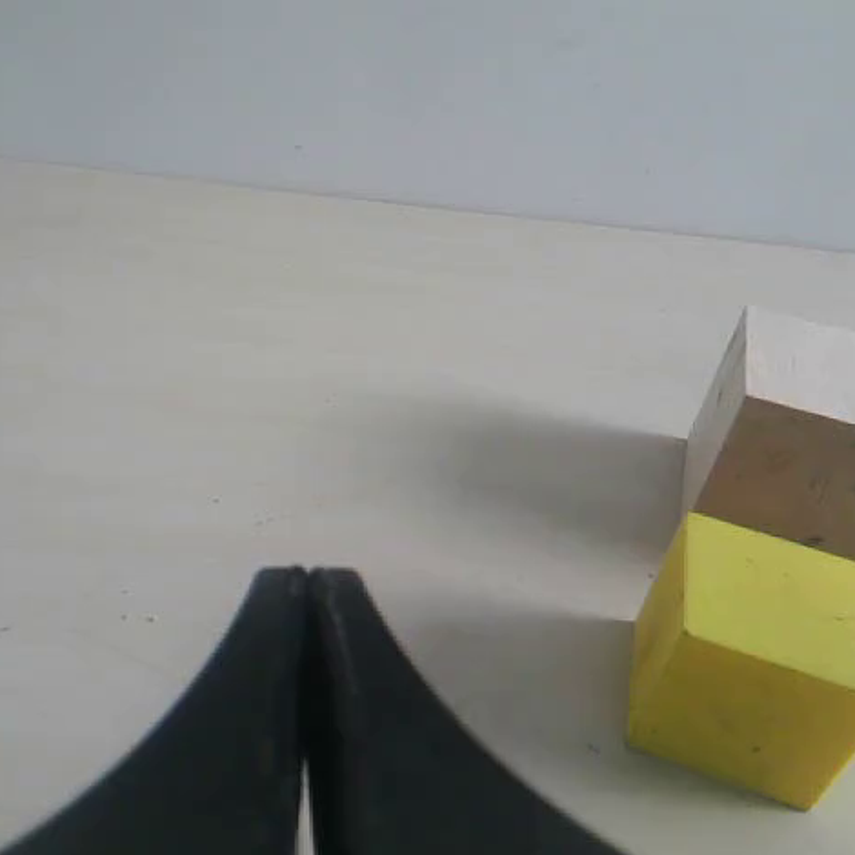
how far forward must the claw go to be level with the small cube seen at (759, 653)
Around 12.2 cm forward.

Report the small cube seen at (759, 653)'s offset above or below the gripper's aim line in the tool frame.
The gripper should go 9.3 cm down.

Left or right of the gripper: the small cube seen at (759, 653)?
Right!

